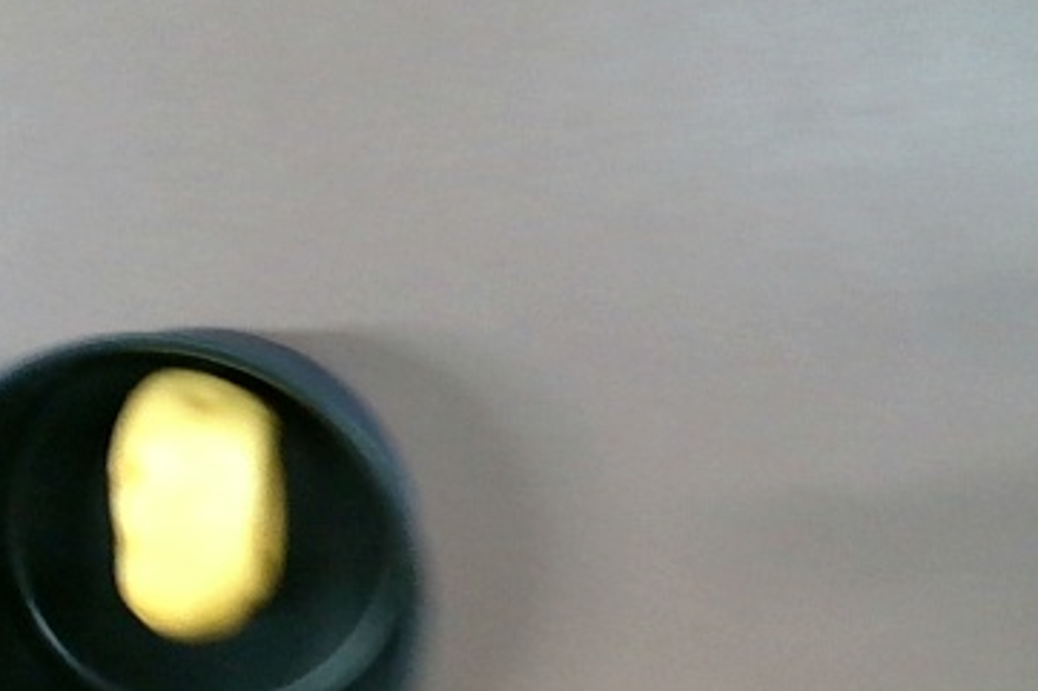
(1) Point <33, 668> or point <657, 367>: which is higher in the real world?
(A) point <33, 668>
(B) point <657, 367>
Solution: A
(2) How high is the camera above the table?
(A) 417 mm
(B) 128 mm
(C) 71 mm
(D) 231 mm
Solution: A
